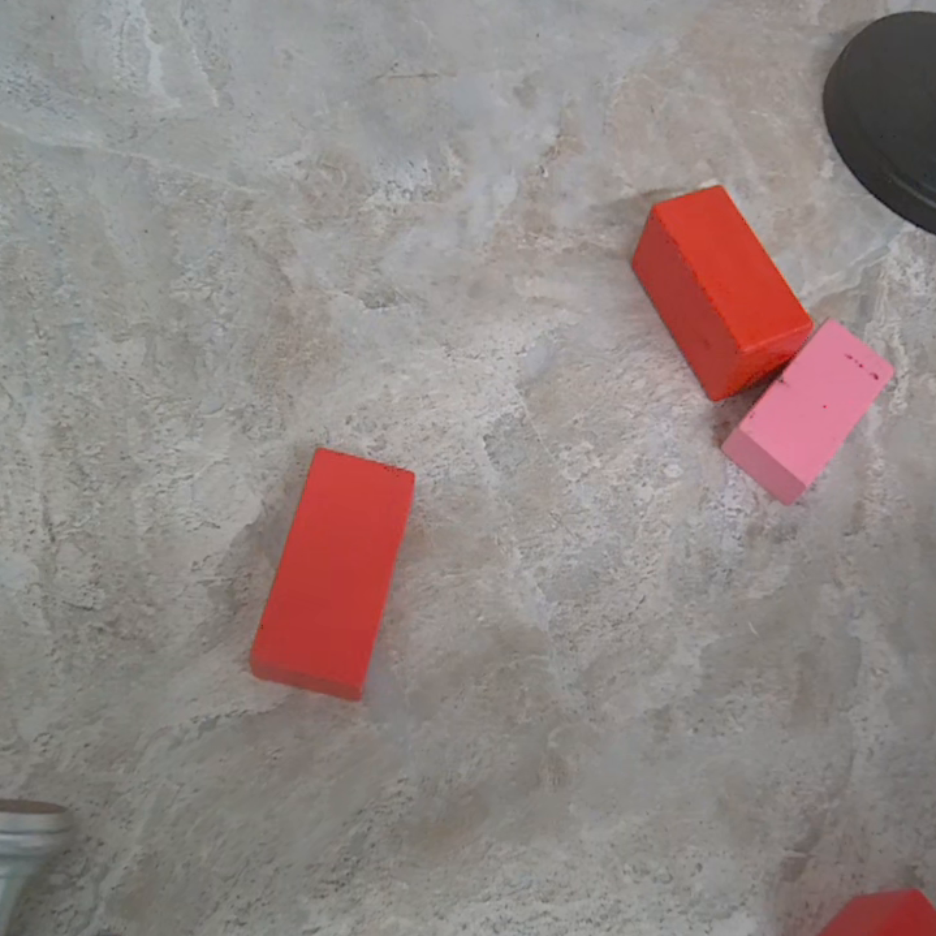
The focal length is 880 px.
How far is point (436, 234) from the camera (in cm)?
29.7
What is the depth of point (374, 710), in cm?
22.8
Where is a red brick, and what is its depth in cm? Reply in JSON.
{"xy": [350, 516], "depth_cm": 23.4}
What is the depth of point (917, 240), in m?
0.334
